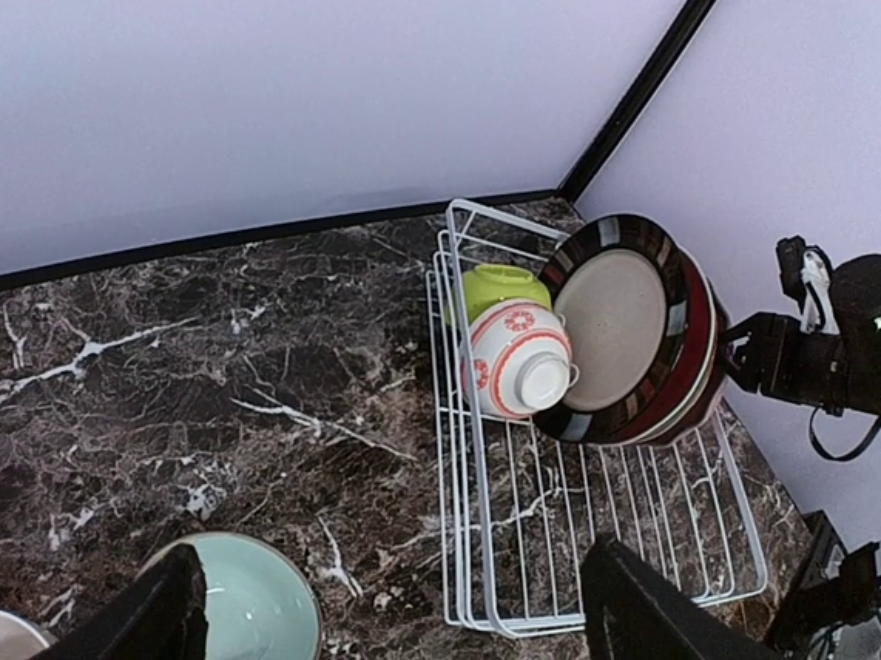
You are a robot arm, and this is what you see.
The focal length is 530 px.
1. In a selfie-style mirrored version of this photo, is the plate seen at column 614, row 278 on the left side?
Yes
2. Which side of the plate seen at column 614, row 278 do I nudge, right or left, so it ends up closer to the middle of the image?
Right
